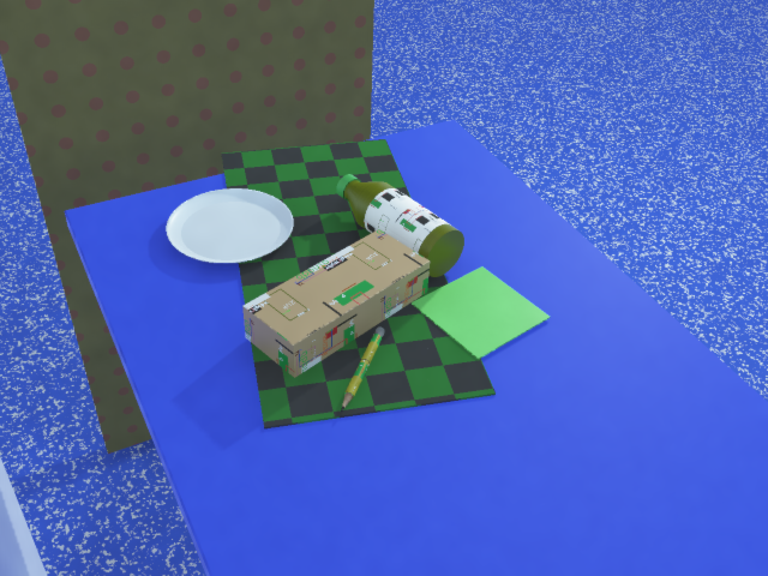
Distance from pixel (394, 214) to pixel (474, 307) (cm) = 14.3
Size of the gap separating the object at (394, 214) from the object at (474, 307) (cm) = 1.6
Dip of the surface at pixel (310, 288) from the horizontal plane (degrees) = 0
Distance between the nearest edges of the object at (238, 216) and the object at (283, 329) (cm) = 8.4
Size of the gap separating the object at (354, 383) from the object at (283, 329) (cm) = 0.8
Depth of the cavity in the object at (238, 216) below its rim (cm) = 0.9
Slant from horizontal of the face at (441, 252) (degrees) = 90
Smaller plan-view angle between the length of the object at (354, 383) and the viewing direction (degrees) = 16
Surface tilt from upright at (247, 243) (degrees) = 90
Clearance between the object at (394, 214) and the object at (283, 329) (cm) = 0.7
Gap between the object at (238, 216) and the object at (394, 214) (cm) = 6.2
